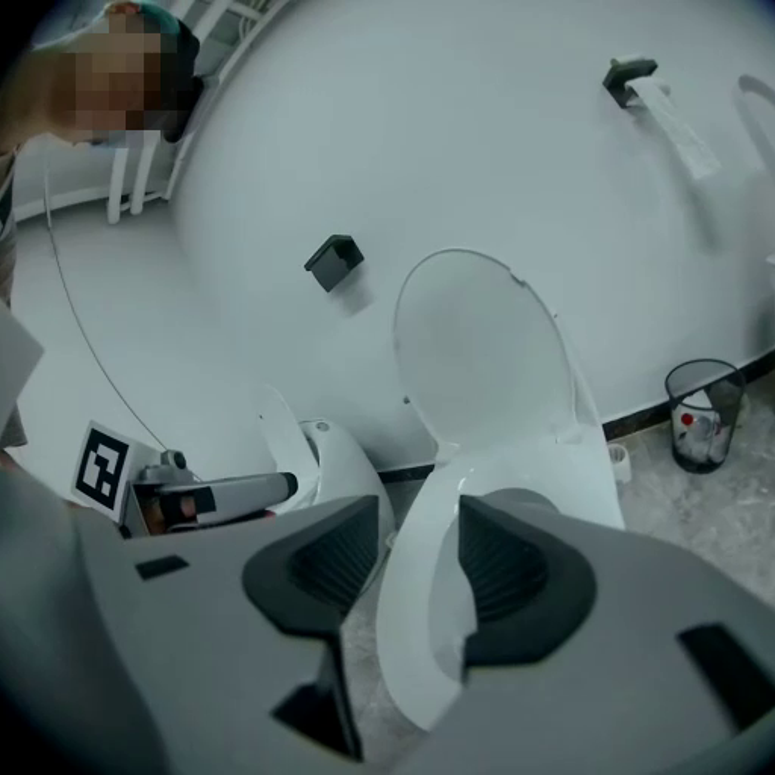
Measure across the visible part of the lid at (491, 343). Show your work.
Real size ≈ 33.8 cm
Endpoints: (396, 362), (557, 330)
Apparent size = √((557 − 396)² + (362 − 330)²) = 164 px
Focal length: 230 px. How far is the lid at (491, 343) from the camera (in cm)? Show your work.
Depth = focal length × real size ÷ apparent size = 230 × 33.8 ÷ 164 = 47.4 cm
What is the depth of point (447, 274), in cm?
42.6
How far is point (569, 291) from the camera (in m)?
0.556
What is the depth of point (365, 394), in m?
1.010
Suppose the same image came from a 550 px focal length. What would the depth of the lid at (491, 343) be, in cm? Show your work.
Depth = focal length × real size ÷ apparent size = 550 × 33.8 ÷ 164 = 113.4 cm
